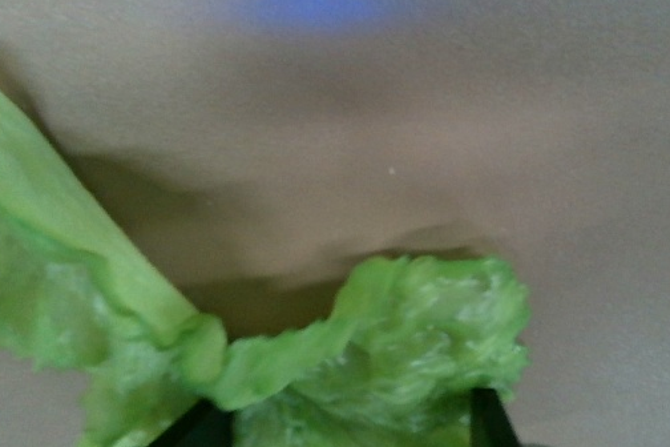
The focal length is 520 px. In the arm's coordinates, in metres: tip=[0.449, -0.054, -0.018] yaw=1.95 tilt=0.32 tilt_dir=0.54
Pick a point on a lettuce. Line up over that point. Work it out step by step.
Lettuce: at (350, 403)
Going straight down, the gripper lands at: (353, 407)
Gap right in the picture ≈ 0.000 m
Gap up in the picture ≈ 0.028 m
Picture right, in the arm's axes = (cos(yaw), sin(yaw)) = (cos(1.95), sin(1.95)) = (-0.370, 0.929)
Picture up, in the arm's axes = (-sin(yaw), cos(yaw)) = (-0.929, -0.370)
Move = gap right × picture right + gap up × picture up = 0.000 × (-0.370, 0.929) + 0.028 × (-0.929, -0.370) = (-0.026, -0.010) m
Target = tip + move = (0.449, -0.054) + (-0.026, -0.010) = (0.423, -0.064) m
Length of the move = √((-0.026)² + (-0.010)²) = 0.028 m
Lined up already (within 0.02 m)? 0.028 ≥ 0.02, so no
